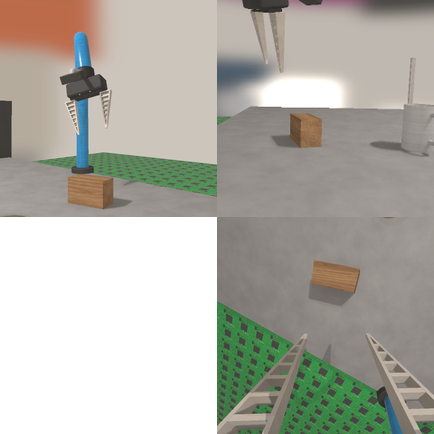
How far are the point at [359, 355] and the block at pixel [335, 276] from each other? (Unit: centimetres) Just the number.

25.5

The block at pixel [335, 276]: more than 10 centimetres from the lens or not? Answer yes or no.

Yes

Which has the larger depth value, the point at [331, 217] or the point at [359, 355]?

point at [359, 355]

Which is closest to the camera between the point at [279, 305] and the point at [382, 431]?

point at [279, 305]

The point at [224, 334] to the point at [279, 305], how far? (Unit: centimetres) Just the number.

160.6

